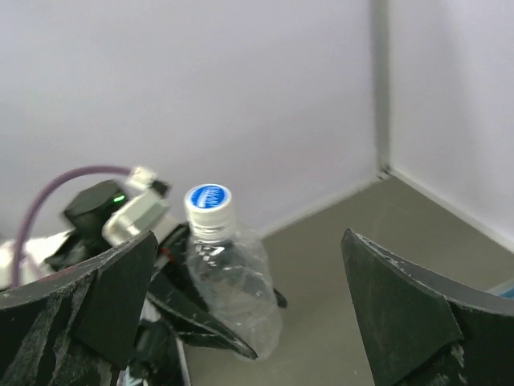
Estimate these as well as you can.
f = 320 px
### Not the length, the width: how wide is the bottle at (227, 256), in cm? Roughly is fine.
~6 centimetres

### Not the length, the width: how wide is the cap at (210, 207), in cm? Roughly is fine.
~3 centimetres

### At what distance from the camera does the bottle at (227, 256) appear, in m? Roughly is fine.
~0.22 metres

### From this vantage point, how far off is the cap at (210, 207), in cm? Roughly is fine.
~20 centimetres

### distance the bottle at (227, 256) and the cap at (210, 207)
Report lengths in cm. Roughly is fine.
~4 centimetres

